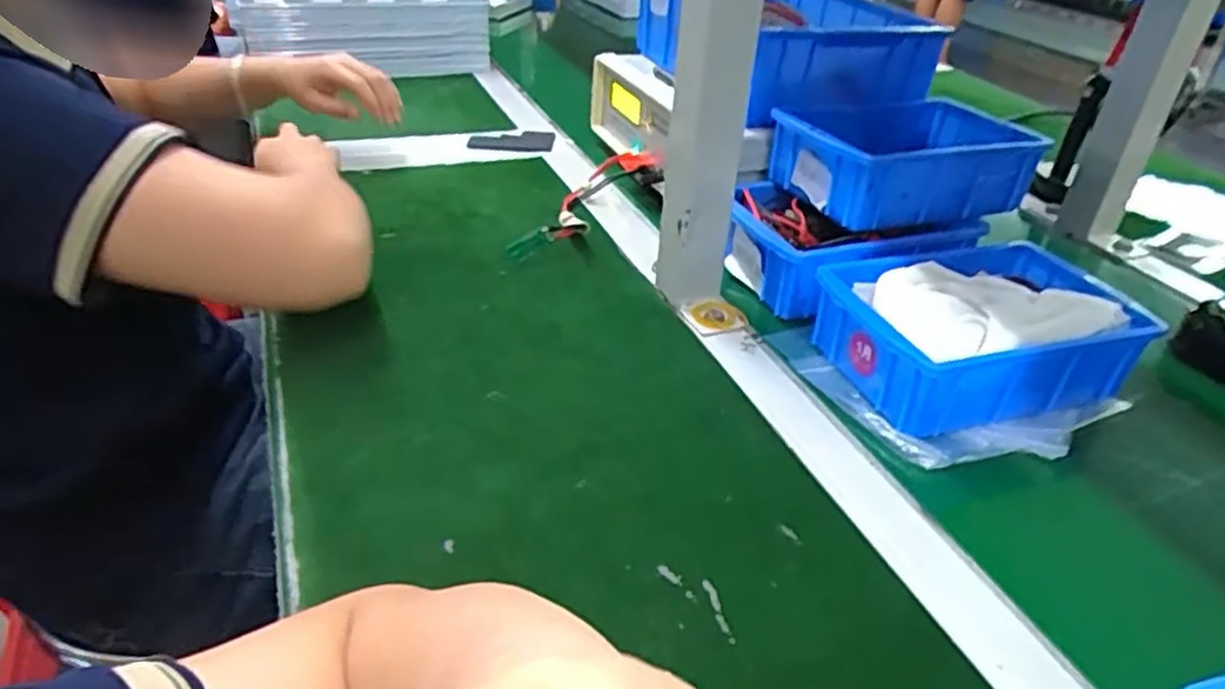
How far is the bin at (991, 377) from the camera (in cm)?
56.5
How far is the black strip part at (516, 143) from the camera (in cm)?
91.0
